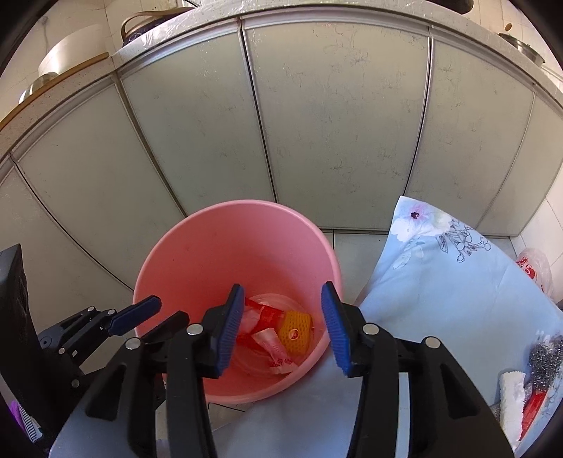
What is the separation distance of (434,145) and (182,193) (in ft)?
2.654

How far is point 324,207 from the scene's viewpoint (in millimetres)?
678

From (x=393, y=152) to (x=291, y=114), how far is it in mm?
274

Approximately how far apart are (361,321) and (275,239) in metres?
0.207

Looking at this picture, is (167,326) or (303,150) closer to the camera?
(167,326)

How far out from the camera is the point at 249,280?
36.6 cm

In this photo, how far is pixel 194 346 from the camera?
0.066 meters

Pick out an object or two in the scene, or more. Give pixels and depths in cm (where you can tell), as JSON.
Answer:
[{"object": "light blue floral cloth", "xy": [440, 282], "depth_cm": 17.1}, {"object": "steel scourer", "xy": [543, 356]}, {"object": "yellow net", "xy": [295, 331]}]

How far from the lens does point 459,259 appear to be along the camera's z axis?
0.176 m

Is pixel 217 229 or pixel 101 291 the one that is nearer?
pixel 217 229

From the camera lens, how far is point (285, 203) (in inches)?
27.12

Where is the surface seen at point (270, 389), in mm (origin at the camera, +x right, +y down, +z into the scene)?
(-9, 118, 132)

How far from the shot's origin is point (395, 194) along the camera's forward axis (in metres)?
0.582

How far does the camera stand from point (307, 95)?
40.5cm

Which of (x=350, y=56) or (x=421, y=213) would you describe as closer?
(x=421, y=213)

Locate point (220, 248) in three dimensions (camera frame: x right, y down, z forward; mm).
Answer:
(-88, 22, 300)

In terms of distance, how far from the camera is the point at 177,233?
254 mm

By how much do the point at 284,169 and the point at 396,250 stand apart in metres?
0.433
